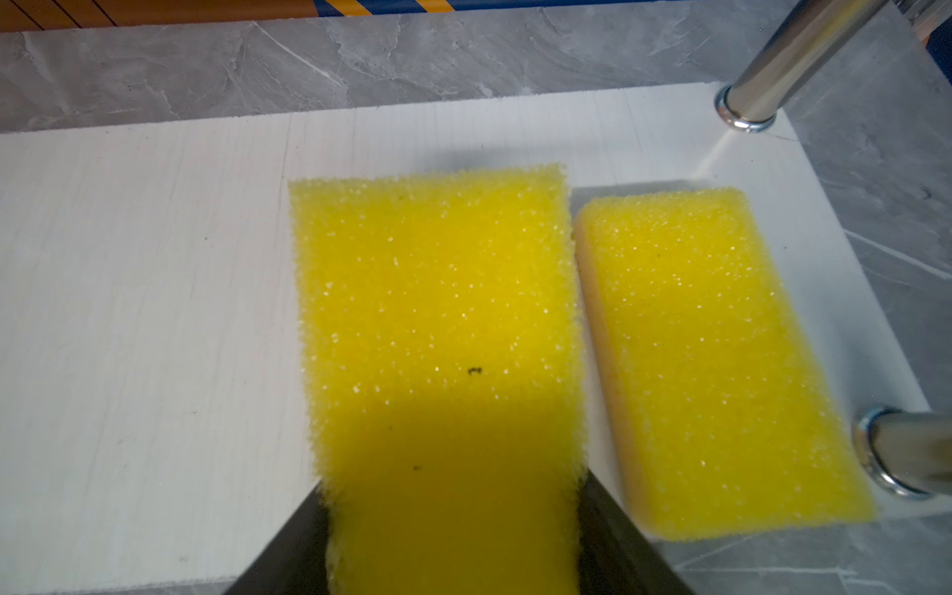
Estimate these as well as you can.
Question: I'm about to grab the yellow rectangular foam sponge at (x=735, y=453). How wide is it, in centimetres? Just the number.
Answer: 7.3

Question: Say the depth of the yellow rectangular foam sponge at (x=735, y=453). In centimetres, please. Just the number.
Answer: 10.8

